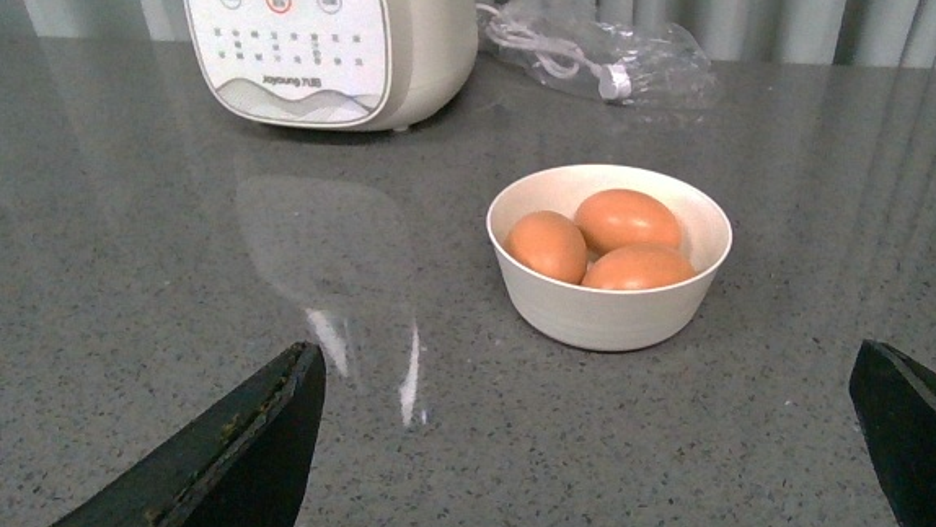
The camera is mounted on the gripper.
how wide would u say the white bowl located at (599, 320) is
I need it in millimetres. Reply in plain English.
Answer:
Edge to edge, the white bowl located at (599, 320) spans 106 mm.
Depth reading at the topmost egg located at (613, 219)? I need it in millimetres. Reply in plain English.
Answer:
The distance between the camera and the topmost egg located at (613, 219) comes out to 332 mm.
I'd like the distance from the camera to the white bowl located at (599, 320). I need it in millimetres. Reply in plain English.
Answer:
From where the picture was taken, the white bowl located at (599, 320) is about 282 mm away.
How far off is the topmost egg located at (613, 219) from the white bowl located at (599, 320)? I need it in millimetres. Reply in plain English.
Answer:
The distance separating the white bowl located at (599, 320) and the topmost egg located at (613, 219) is roughly 68 mm.
